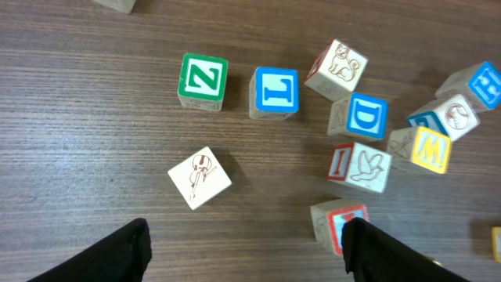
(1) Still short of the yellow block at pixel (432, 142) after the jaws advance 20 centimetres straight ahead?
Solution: no
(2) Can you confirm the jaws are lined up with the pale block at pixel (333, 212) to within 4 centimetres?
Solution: no
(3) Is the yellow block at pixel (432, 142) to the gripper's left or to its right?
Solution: right
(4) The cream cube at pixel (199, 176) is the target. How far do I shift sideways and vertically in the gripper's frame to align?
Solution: 3.3 centimetres left, 2.0 centimetres down
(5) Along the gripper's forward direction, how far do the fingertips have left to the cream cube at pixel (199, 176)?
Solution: 6.7 centimetres
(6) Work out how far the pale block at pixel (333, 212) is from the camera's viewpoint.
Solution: 17.2 centimetres
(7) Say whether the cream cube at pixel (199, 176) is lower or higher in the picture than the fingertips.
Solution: higher
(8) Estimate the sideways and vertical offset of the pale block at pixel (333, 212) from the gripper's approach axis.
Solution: 5.6 centimetres right, 4.7 centimetres down
